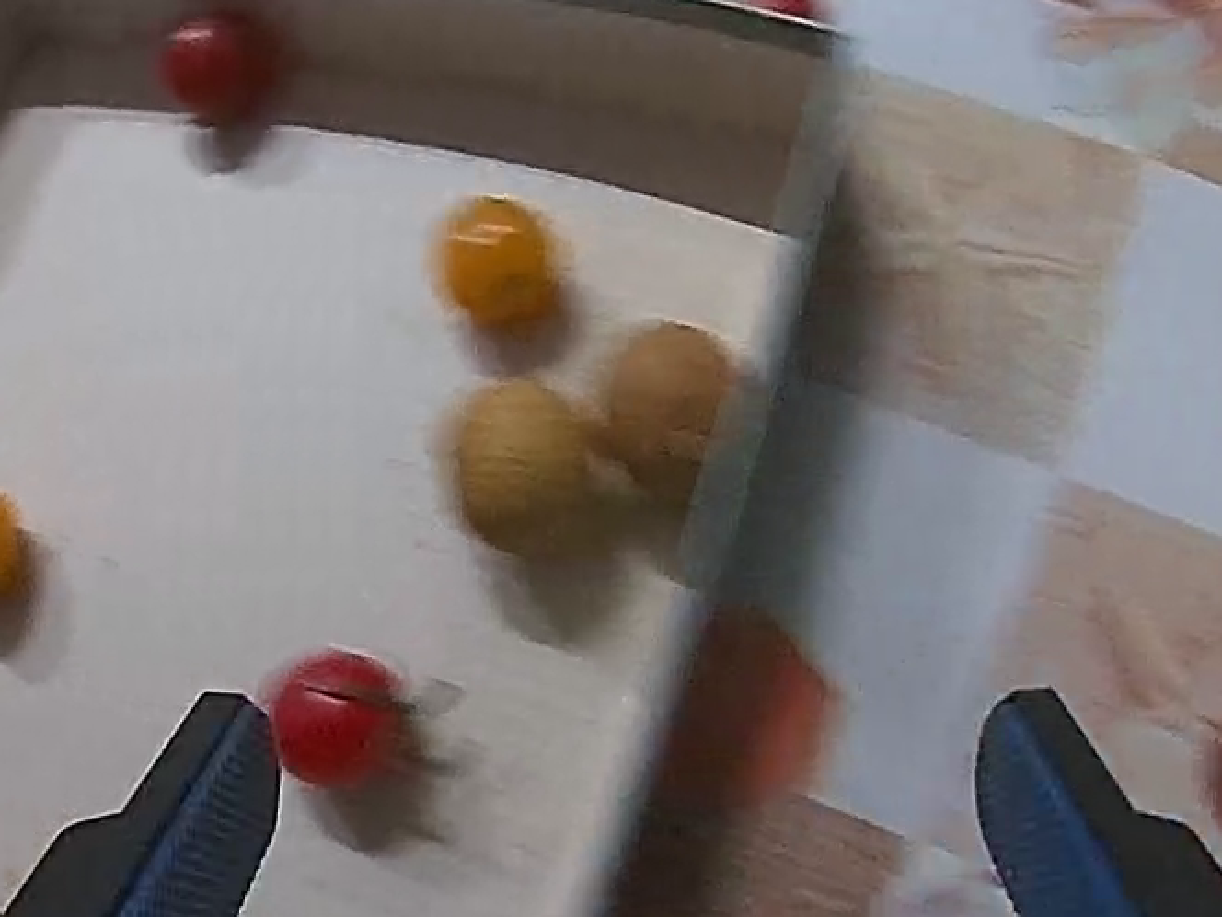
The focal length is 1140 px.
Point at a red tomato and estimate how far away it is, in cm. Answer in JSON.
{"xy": [335, 717], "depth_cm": 16.4}
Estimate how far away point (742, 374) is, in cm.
15.5
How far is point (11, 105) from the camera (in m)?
0.243
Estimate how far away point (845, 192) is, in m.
0.198
